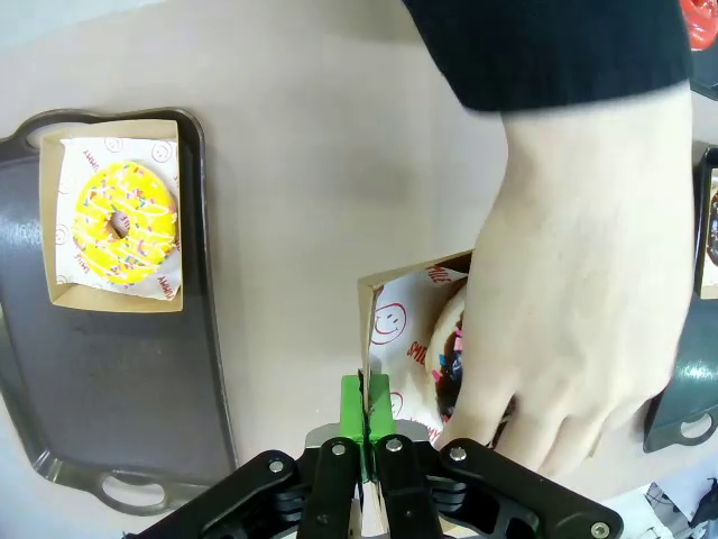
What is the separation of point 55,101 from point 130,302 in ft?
0.67

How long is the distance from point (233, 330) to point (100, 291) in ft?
0.41

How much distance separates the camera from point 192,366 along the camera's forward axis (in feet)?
1.12

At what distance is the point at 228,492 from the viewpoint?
0.08 metres

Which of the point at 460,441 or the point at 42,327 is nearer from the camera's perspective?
the point at 460,441

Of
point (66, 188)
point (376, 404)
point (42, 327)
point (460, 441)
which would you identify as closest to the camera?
point (460, 441)

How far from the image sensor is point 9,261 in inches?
11.88

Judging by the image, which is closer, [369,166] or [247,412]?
[369,166]

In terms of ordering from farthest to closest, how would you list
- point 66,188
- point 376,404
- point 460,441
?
point 66,188 > point 376,404 > point 460,441

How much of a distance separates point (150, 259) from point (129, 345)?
4.28 inches

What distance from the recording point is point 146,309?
0.30 m

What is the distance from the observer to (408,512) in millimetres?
75

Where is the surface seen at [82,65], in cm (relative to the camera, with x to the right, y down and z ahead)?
(-24.6, -18.7, 26.8)

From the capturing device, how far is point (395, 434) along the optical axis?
0.358 ft

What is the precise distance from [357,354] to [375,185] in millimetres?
146

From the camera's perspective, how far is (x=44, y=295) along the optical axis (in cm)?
31.4

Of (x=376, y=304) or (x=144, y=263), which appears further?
(x=144, y=263)

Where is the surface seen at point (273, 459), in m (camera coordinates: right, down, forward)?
(-0.022, 0.047, 0.095)

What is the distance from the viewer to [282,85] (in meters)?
0.29

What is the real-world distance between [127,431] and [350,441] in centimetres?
37.1

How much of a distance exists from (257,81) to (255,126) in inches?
1.45

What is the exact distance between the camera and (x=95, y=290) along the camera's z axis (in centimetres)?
30.0

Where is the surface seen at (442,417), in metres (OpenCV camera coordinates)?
(0.037, 0.062, 0.169)
